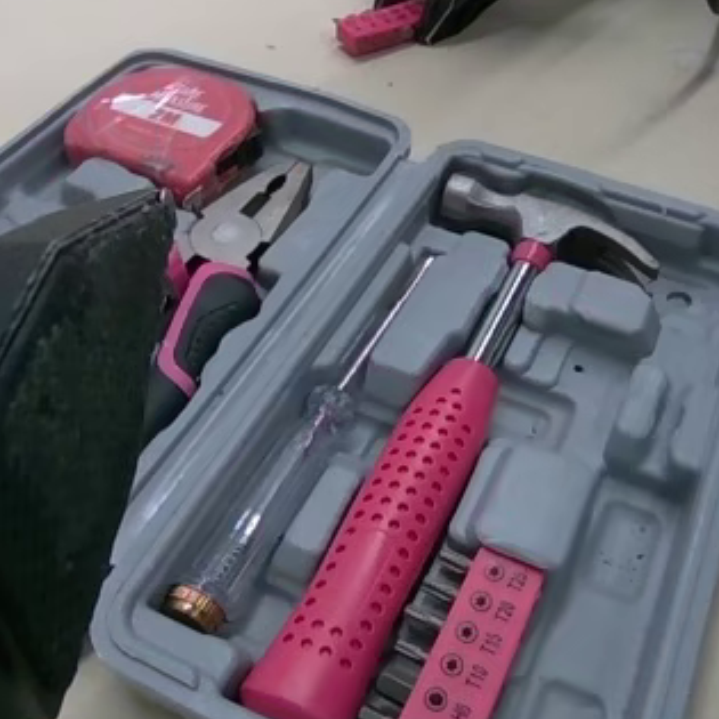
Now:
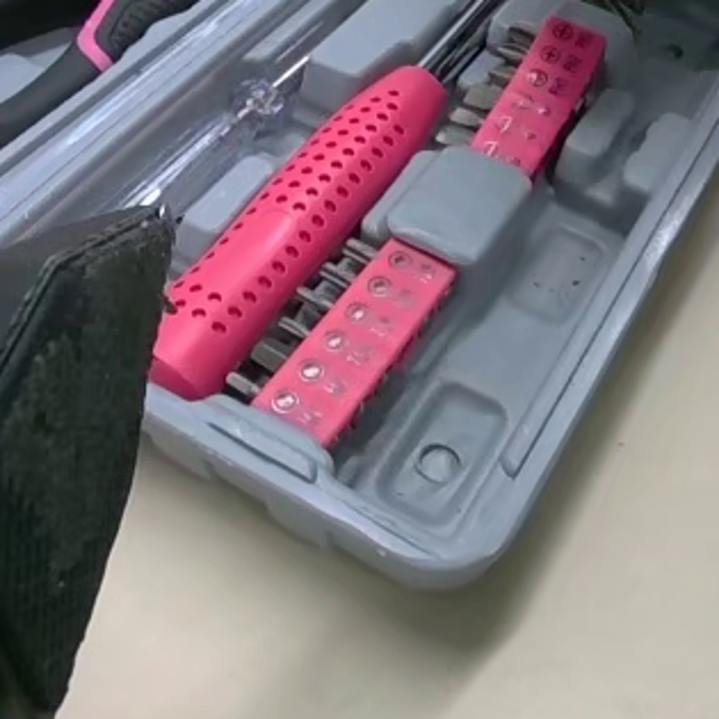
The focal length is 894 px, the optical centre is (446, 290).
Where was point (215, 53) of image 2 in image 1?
[290, 366]
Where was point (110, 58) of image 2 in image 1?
[192, 378]
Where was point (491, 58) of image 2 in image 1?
[530, 334]
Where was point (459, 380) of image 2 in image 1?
[558, 676]
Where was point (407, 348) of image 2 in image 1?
[515, 659]
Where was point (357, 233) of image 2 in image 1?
[446, 542]
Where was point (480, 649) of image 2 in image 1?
out of view
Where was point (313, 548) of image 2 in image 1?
out of view
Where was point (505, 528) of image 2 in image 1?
out of view
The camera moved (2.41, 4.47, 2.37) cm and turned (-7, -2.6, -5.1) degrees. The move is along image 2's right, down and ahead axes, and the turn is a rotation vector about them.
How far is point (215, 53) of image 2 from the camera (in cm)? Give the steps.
In image 1: (290, 366)
Lens distortion: small
Without the rotation = (290, 366) rotated by (7, 2.6, 5.1) degrees = (331, 244)
Shift in y = 244 - 53 = 191 px
Pixels from centre = 244 - 290 = -46 px
Depth = (focal length · move down - pixels from centre · move ahead) / shift = (894 · 4.47 - (-46) · 2.37) / 191 = (3996.18 - (-109.02)) / 191 = 4105.2 / 191 = 21.5 cm
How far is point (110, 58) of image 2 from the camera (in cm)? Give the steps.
In image 1: (192, 378)
Lens distortion: small
Without the rotation = (192, 378) rotated by (7, 2.6, 5.1) degrees = (234, 247)
Shift in y = 247 - 58 = 189 px
Pixels from centre = 247 - 290 = -43 px
Depth = (focal length · move down - pixels from centre · move ahead) / shift = (894 · 4.47 - (-43) · 2.37) / 189 = (3996.18 - (-101.91)) / 189 = 4098.09 / 189 = 21.7 cm
